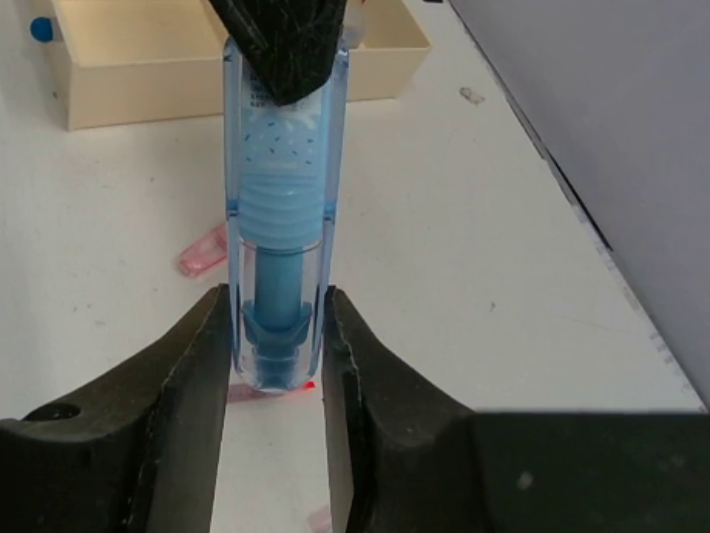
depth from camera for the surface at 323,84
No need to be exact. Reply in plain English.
In camera coordinates, the surface at 323,84 has a depth of 12 cm.
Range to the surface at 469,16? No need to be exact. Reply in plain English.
From the lens, the surface at 469,16 is about 78 cm away.
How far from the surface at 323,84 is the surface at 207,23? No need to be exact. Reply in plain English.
The surface at 207,23 and the surface at 323,84 are 50 cm apart.
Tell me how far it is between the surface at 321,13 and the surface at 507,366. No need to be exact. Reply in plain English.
A string stretched from the surface at 321,13 to the surface at 507,366 would measure 45 cm.
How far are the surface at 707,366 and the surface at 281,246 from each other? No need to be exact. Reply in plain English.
A straight line from the surface at 707,366 to the surface at 281,246 would be 62 cm long.
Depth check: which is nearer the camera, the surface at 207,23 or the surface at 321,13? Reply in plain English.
Comparing the surface at 207,23 with the surface at 321,13, the nearer to the camera is the surface at 321,13.
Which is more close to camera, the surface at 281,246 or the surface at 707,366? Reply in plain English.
Of the surface at 281,246 and the surface at 707,366, nearest the camera position is the surface at 281,246.
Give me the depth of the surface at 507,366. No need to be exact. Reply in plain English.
The camera is separated from the surface at 507,366 by 52 cm.
